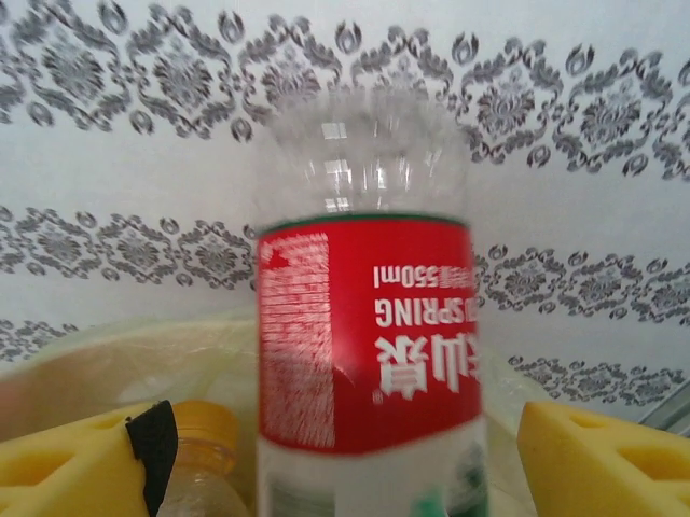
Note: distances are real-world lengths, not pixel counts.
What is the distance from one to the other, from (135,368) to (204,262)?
6.80 inches

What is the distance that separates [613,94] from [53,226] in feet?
1.226

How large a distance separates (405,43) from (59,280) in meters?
0.322

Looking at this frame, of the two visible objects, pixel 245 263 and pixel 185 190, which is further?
pixel 245 263

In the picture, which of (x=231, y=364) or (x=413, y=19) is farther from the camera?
(x=413, y=19)

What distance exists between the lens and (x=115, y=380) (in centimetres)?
16.0

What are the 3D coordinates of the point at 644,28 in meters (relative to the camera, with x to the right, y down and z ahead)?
(0.148, -0.116, 0.207)

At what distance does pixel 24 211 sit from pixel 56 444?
0.297 m

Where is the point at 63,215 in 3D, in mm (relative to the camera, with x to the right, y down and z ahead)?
(-201, -34, 299)

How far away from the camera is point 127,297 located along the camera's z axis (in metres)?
0.358

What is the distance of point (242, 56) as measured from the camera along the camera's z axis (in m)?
0.223

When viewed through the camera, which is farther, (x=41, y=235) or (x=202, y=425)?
(x=41, y=235)

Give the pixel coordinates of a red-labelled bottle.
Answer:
[367,324]

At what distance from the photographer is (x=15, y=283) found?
350mm

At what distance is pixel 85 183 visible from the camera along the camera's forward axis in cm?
28.0

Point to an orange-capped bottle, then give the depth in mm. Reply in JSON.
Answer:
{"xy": [206, 458], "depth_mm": 149}

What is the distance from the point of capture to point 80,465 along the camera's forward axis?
65 mm

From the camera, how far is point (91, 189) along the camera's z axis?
11.13 inches

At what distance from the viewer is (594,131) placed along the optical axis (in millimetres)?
243
